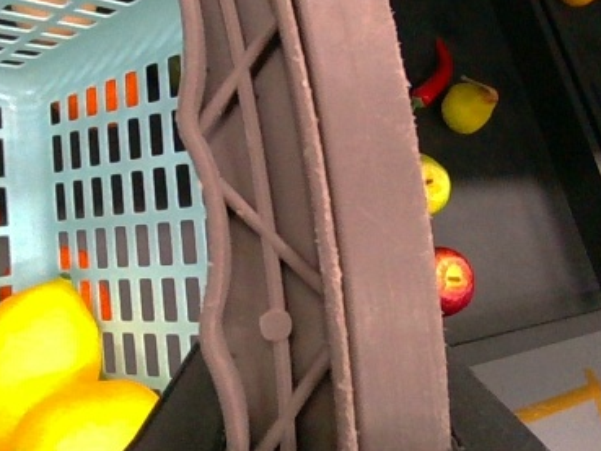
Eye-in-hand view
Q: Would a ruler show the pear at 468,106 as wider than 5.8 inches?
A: No.
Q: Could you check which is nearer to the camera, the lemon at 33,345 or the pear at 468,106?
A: The lemon.
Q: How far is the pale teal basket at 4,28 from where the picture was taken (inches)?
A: 11.4 inches.
